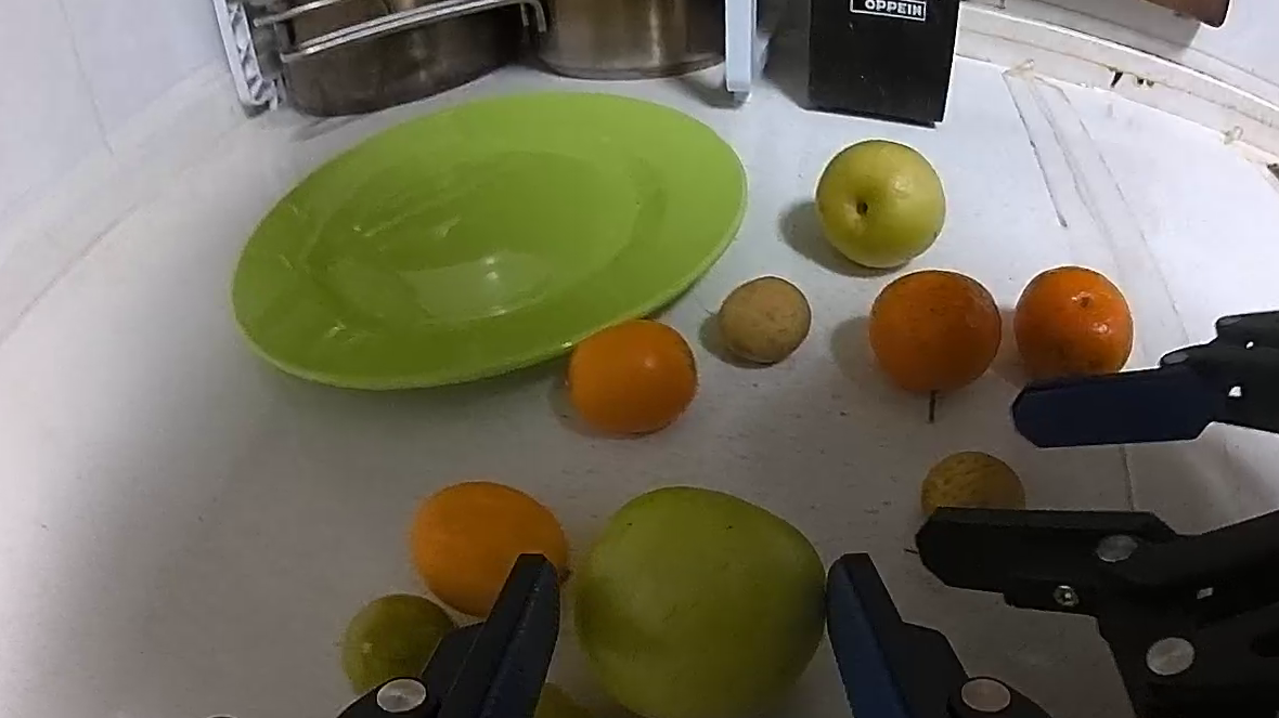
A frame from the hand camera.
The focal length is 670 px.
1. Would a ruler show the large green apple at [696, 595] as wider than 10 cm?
No.
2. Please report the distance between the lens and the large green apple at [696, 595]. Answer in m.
That's 0.112 m.
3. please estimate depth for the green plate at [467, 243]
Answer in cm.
Around 26.0 cm.
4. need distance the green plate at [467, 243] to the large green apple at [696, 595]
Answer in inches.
~7.9 in
